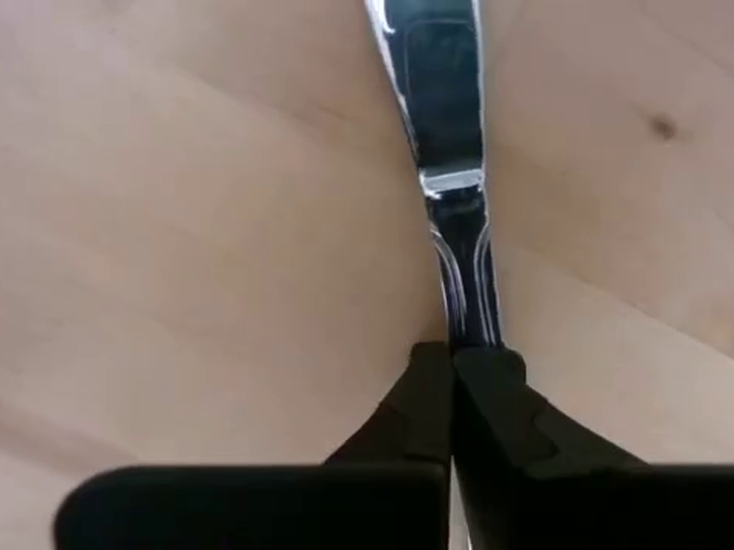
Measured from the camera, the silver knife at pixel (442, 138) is 3 inches away.
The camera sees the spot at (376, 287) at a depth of 3 inches.
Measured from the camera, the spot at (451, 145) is 3 inches away.
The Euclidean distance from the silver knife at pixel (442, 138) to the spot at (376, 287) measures 1 inch.
